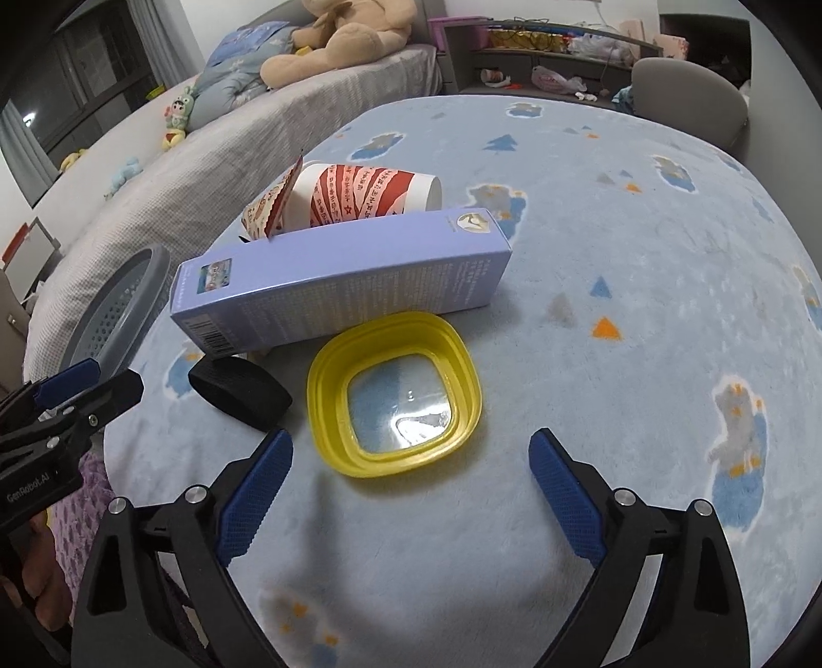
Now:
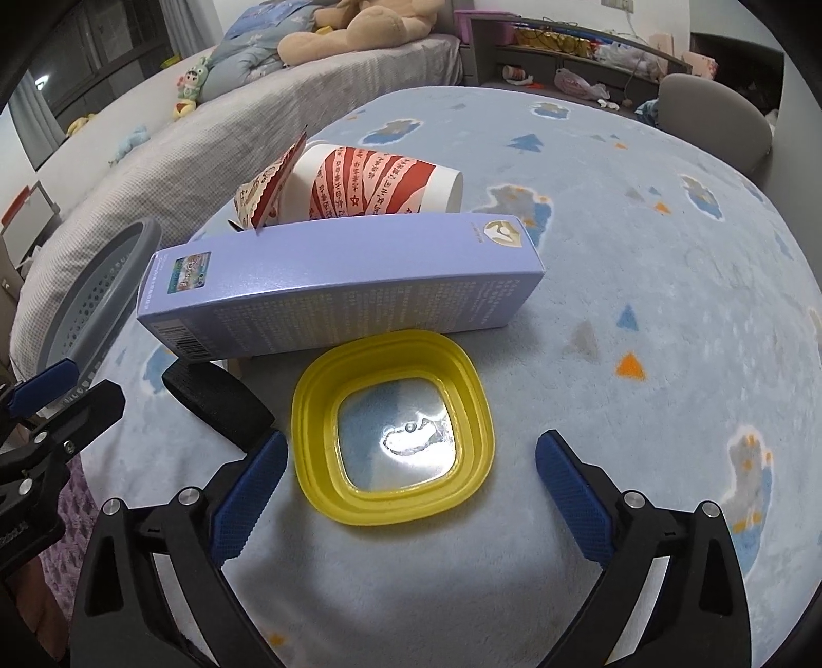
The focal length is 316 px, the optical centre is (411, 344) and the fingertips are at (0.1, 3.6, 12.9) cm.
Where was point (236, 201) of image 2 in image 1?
[244, 219]
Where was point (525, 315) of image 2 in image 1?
[504, 293]
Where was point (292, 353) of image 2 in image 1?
[304, 342]
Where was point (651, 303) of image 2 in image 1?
[623, 273]
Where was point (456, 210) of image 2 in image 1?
[436, 209]
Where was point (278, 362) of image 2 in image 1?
[292, 351]
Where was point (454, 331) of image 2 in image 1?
[443, 311]
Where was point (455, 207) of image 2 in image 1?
[435, 206]
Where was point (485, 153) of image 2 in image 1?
[464, 158]
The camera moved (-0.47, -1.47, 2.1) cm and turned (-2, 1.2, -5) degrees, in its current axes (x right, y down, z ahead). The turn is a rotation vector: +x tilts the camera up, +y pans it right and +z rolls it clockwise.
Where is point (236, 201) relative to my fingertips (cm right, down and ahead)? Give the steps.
Same point in image 1: (244, 219)
Lens distortion: too large to triangulate
Depth by eye ~ 14.1 cm
Right of the camera ~ -9.6 cm
Down from the camera ~ -7.8 cm
From the fingertips = (right, down, depth) - fingertips = (-9.6, -7.8, 14.1) - (0.1, 3.6, 12.9) = (-9.7, -11.4, 1.2) cm
Between the fingers? no
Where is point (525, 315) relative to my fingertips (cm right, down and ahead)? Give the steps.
Same point in image 1: (504, 293)
Lens distortion: small
Corrected for the turn = (504, 293) rotated by (2, -1.2, 5) degrees = (502, 290)
Disparity in y = 290 - 315 = -25 px
Pixels from centre = 290 - 344 = -54 px
Depth = (focal length * move down - pixels from centre * move ahead) / disparity = (316 * (-1.47) - (-54) * 2.1) / (-25) = (-464.52 - (-113.4)) / (-25) = -351.12 / (-25) = 14.0 cm
Right of the camera ~ 5.3 cm
Down from the camera ~ -1.3 cm
From the fingertips = (right, down, depth) - fingertips = (5.3, -1.3, 14.0) - (0.1, 3.6, 12.9) = (5.2, -4.9, 1.1) cm
Between the fingers? no
